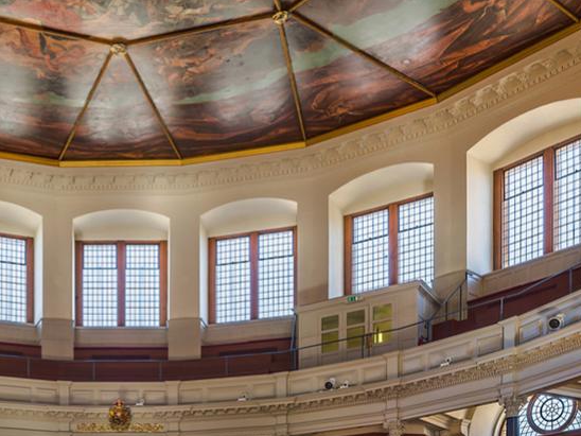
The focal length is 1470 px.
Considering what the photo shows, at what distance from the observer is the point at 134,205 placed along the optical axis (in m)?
38.4

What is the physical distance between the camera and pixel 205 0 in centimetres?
3019

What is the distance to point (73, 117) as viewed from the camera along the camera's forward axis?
1399 inches

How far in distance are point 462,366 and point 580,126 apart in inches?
227

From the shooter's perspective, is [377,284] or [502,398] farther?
[377,284]

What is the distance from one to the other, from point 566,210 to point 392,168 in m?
4.95

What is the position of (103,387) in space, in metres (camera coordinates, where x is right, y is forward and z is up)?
(-4.56, 35.67, -4.14)

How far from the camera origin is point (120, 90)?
34.4m

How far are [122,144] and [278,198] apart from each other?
13.8ft

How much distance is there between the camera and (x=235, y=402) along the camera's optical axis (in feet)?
115

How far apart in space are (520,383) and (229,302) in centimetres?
1066

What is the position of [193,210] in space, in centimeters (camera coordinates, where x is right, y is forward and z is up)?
(-254, 3827, 19)

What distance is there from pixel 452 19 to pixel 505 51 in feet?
6.34

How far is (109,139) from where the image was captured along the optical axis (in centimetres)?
3695

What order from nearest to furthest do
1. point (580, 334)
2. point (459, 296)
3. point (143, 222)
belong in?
point (580, 334), point (459, 296), point (143, 222)

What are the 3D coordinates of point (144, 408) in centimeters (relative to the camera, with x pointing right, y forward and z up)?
(-353, 3545, -461)

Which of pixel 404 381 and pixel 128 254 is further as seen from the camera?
pixel 128 254

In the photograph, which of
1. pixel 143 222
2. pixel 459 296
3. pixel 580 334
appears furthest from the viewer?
pixel 143 222

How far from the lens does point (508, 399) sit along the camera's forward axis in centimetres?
3009

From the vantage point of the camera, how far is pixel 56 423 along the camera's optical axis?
35.2 m

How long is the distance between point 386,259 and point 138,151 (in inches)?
273

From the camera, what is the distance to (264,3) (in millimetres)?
30435

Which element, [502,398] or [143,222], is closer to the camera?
[502,398]
